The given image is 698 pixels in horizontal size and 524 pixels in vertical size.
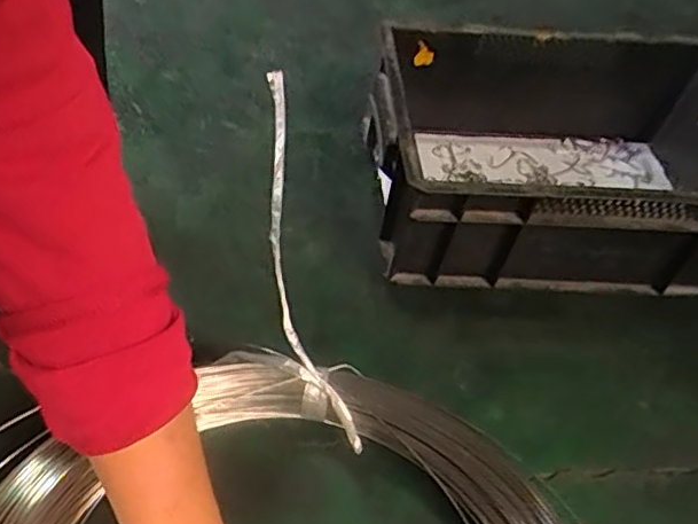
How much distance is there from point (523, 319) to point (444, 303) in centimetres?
6.8

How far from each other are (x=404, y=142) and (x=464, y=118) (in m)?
0.267

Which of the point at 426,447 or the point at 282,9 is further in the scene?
the point at 282,9

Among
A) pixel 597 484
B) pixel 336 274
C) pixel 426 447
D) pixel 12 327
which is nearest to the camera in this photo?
pixel 12 327

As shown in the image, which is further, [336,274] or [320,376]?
[336,274]

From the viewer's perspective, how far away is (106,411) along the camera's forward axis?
26.4cm

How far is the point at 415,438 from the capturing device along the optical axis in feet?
1.423

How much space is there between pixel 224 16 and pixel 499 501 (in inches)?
26.39

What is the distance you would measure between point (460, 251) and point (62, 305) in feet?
1.184

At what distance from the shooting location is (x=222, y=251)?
588 millimetres

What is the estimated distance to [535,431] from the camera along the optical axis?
51.4 cm

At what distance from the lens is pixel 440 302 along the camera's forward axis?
580mm

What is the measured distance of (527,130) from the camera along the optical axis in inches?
30.24

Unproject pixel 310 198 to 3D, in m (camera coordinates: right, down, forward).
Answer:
(-0.041, -0.062, 0.658)

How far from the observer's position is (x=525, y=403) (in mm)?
527

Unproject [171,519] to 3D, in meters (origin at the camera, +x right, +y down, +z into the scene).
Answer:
(-0.083, 0.122, 0.288)

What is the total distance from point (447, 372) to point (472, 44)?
1.099ft

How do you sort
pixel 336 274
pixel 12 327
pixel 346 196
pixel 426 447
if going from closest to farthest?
pixel 12 327
pixel 426 447
pixel 336 274
pixel 346 196

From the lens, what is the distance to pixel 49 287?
253 mm

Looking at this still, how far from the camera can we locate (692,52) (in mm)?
692

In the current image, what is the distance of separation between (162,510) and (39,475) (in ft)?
0.449

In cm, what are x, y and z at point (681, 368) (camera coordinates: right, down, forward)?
(26.9, 9.0, 57.3)
